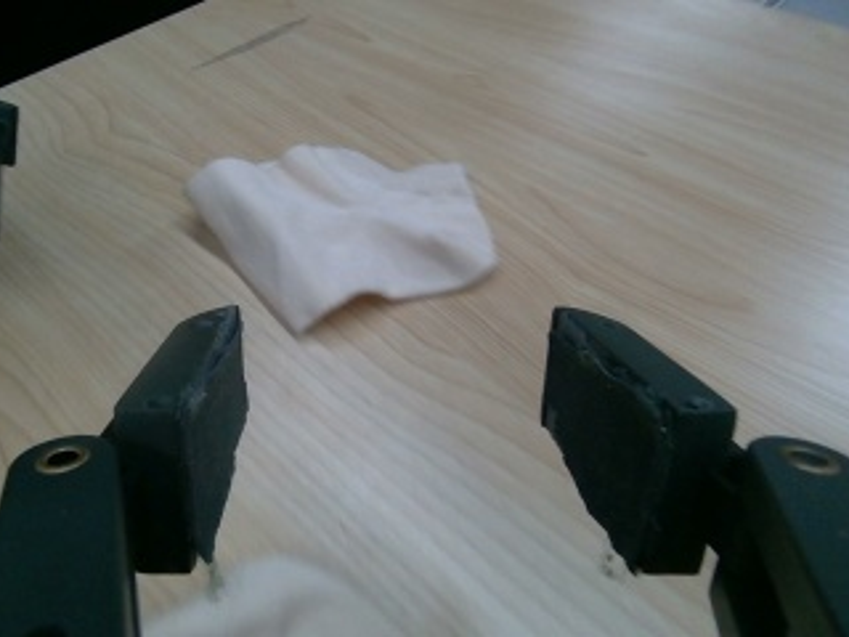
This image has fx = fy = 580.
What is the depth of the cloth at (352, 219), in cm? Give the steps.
Actual span: about 10.7 cm
Edges: (230, 253), (470, 188)
Span in pixels = sqrt((470 - 230)^2 + (253 - 188)^2) = 249 px
Distance = focal length * actual span / span in pixels = 580 * 10.7 / 249 = 24.9 cm
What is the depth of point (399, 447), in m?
0.185
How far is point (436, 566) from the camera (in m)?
0.163
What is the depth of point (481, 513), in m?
0.171
